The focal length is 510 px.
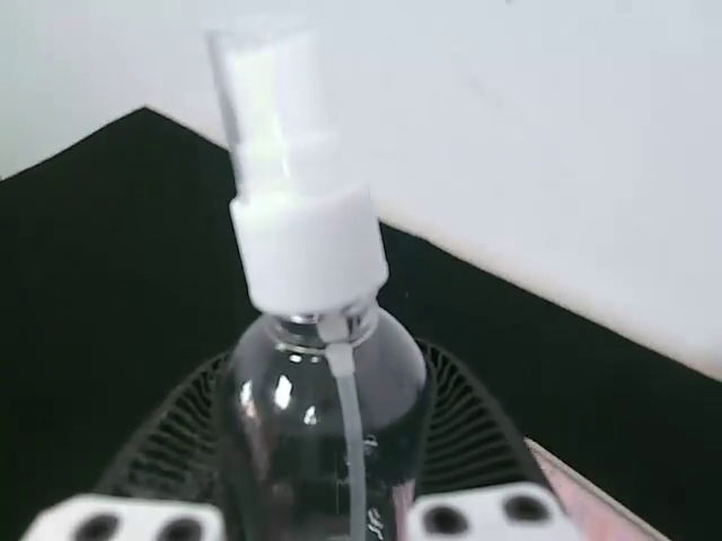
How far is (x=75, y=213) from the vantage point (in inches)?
14.07

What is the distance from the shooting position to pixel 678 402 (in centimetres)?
26.9

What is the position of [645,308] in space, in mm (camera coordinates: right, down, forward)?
(174, 26, 308)

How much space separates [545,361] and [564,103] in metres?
0.139

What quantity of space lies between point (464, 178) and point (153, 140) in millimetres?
252

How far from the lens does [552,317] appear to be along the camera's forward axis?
11.86 inches

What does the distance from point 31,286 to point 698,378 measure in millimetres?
391

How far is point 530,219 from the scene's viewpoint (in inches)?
12.67

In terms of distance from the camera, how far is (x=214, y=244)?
1.121ft

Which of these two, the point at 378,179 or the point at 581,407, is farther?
the point at 378,179

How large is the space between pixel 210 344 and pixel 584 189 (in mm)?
230

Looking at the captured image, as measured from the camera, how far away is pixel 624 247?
0.298 meters

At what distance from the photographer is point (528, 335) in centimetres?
29.3

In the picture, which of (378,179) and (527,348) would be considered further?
(378,179)

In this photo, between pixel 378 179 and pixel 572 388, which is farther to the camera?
pixel 378 179

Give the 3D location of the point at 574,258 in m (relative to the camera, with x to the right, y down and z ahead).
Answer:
(0.137, -0.004, 0.319)

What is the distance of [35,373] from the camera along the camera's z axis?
27.7 centimetres

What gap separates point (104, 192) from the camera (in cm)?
37.4

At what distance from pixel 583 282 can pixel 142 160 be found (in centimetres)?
33.2

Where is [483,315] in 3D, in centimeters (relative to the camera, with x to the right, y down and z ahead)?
(7.6, 3.0, 30.3)

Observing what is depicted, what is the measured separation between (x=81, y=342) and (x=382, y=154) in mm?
223
